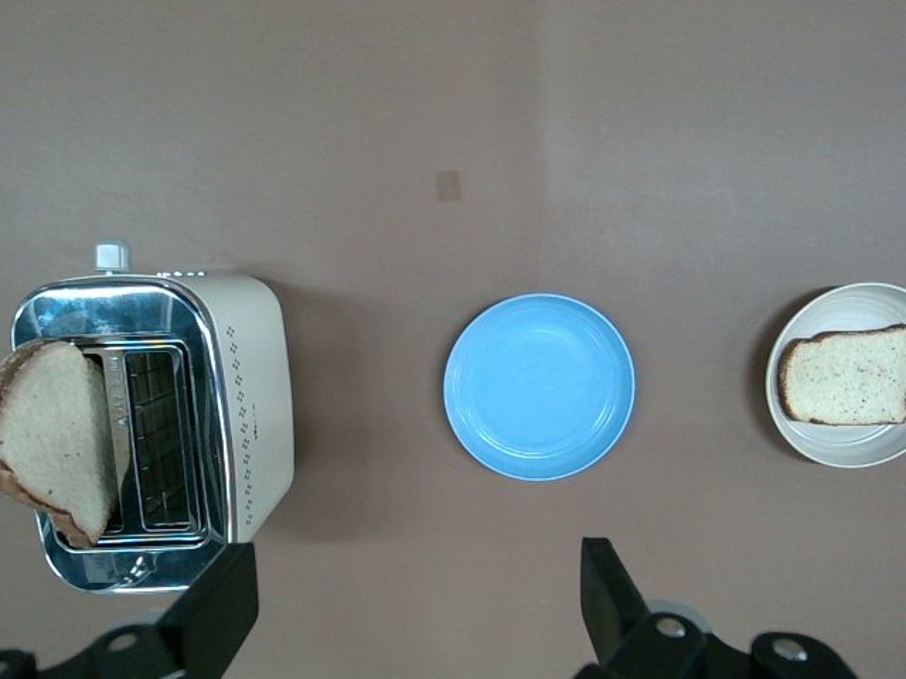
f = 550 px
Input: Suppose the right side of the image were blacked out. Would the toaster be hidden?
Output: no
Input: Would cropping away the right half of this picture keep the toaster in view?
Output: yes
